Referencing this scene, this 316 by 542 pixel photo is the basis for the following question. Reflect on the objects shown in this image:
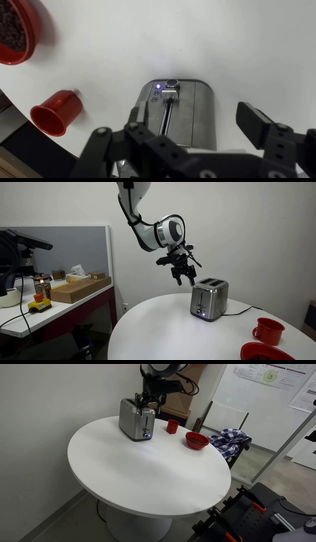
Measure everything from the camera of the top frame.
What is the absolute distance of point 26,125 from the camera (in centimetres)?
89.6

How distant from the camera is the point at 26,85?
0.51 meters

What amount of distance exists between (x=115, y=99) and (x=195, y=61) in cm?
22.0

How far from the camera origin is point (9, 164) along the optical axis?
778 mm

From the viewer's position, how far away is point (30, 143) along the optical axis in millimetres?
857

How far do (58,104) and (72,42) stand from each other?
0.488 feet

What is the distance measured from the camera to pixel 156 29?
1.097ft

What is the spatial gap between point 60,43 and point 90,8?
120mm

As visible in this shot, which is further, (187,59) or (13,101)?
(13,101)

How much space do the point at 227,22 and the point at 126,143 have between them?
271 mm

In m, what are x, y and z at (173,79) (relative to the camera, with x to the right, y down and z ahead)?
(0.030, -0.021, 0.347)

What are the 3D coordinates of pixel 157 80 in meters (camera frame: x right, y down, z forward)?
(-0.001, -0.020, 0.388)

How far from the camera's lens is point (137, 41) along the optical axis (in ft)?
1.17

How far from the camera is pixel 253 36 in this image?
0.986 ft

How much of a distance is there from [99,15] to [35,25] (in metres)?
0.13

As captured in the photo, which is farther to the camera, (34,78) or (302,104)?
(34,78)

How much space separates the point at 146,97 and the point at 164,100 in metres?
0.04

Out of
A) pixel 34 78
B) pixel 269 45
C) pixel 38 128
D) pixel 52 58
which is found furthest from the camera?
pixel 38 128

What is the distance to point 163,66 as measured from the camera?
37.1cm

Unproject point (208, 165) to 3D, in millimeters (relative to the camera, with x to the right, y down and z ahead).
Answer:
(22, 33, 80)

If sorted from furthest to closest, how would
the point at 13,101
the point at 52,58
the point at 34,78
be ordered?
the point at 13,101, the point at 34,78, the point at 52,58

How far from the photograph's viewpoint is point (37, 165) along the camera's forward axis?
834 millimetres

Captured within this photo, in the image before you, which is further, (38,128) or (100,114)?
(38,128)
